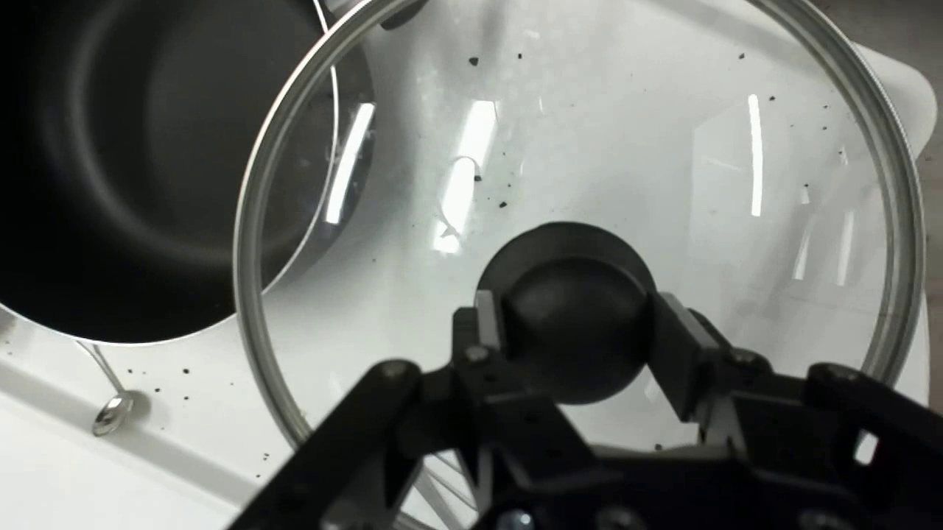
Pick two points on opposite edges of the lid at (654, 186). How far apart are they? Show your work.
Real size ≈ 24.2 cm
Edge pixels: (236, 231), (910, 160)
Size in the image = √((910 - 236)² + (231 - 160)²) = 678 px
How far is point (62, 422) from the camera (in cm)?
42.4
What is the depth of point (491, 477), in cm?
10.6
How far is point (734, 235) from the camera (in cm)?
33.8
